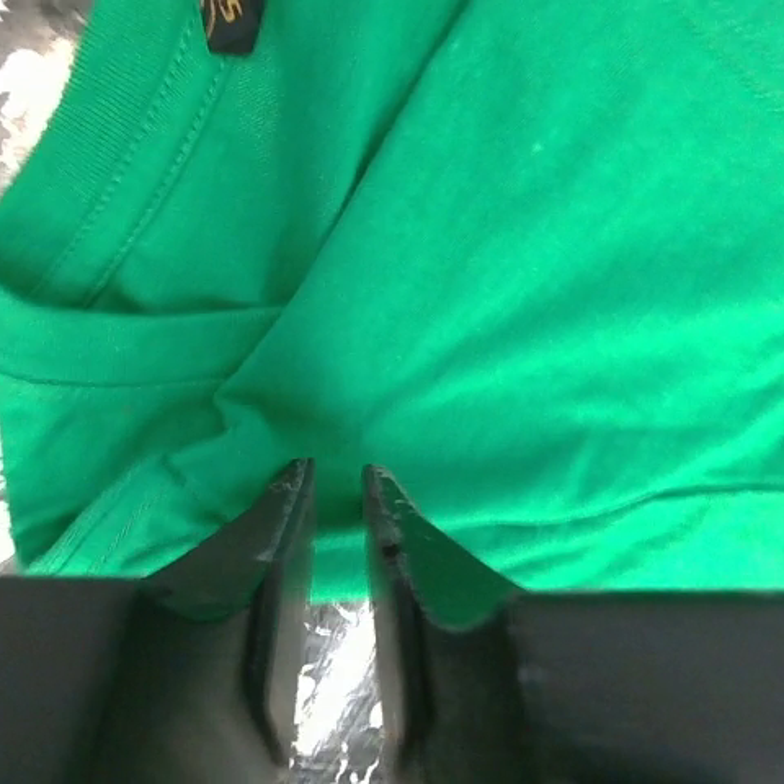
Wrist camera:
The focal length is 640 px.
Compute the distance from the fingertips to the size tag. (Unit: millimetres)
About 96 mm
Compute the distance from the fingertips to the green cloth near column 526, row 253. (Unit: millimetres)
About 67 mm
